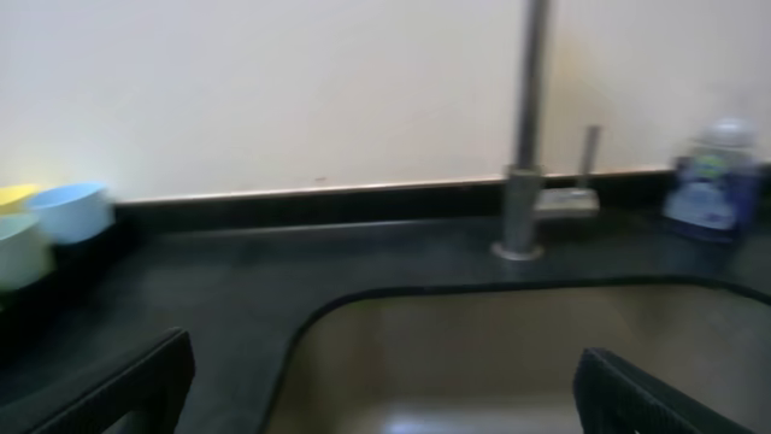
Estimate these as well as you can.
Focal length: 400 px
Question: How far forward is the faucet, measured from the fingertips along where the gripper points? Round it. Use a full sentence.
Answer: In the gripper's forward direction, the gap from the tips to the faucet measures 27 centimetres.

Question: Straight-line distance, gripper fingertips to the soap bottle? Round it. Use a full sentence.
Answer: From the fingertips, the distance to the soap bottle comes to 44 centimetres.

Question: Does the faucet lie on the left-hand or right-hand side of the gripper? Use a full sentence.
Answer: From the hand's current position, the faucet is to the right.

